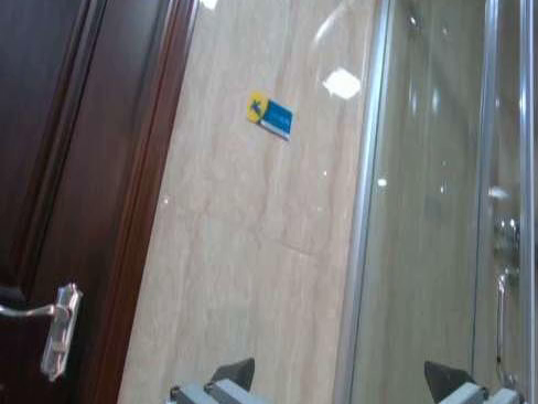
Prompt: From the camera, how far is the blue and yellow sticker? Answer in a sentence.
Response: The estimated depth of the blue and yellow sticker from the camera is 92.5 cm.

